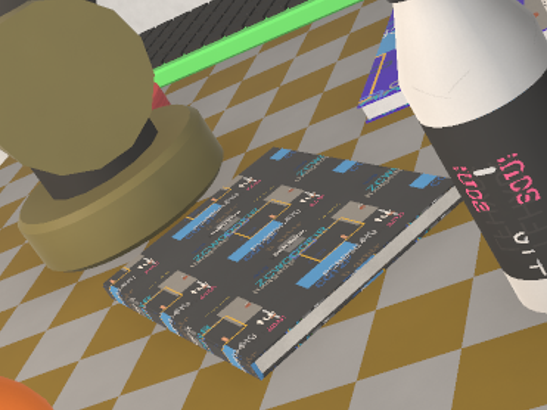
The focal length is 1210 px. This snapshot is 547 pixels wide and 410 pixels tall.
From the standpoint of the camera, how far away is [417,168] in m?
0.564

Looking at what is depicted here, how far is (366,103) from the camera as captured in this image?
0.640 metres

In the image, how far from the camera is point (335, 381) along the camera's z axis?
1.472 feet

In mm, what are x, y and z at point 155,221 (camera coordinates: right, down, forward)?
(-64, 9, 668)

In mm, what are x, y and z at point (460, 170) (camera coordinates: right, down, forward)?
(61, -11, 391)

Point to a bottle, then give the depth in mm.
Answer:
[504,124], 374 mm

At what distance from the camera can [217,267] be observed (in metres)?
0.569

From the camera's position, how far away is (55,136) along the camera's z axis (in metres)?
0.649

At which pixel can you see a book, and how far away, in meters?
(280,252), 0.545 meters

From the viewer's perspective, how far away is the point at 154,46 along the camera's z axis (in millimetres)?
982

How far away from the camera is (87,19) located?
0.645 metres

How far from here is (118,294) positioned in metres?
0.609
